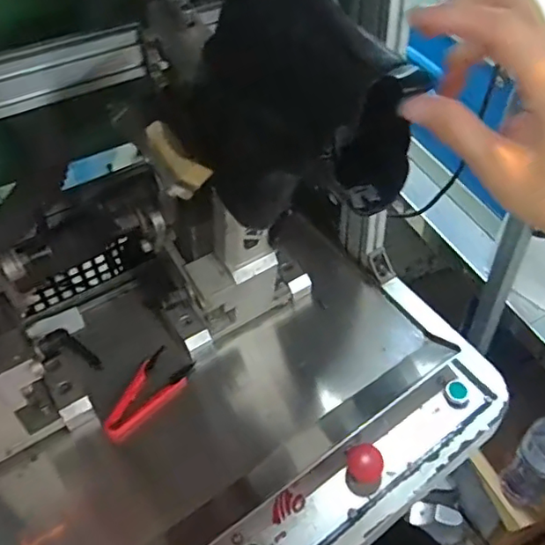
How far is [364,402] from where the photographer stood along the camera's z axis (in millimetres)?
871

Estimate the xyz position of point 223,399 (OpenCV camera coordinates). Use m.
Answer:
(-0.064, 0.175, 0.821)

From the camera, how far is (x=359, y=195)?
0.358 m

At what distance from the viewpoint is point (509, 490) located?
1155mm

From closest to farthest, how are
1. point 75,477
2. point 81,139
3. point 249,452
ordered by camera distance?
point 75,477
point 81,139
point 249,452

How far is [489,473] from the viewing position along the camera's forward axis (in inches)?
46.17

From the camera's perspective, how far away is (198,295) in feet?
2.075

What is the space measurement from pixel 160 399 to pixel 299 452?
0.232 meters

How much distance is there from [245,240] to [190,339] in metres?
0.169

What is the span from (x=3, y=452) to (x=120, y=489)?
0.837 feet

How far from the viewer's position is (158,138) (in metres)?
0.461

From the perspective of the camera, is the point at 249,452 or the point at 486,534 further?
the point at 486,534

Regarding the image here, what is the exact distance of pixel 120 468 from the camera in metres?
0.854

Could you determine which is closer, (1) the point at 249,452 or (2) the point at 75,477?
(2) the point at 75,477

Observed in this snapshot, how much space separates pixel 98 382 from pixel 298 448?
0.281 metres

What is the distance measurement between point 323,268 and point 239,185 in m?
0.358

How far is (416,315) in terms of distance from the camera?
728mm

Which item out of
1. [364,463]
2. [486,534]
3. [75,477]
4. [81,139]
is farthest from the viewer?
[486,534]

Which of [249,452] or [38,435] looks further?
[249,452]

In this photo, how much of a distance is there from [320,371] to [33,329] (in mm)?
375

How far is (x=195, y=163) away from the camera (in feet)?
1.480

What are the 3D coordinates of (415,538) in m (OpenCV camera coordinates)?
(0.197, 0.357, 0.769)

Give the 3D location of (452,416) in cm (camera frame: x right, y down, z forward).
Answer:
(21.4, 16.8, 65.2)
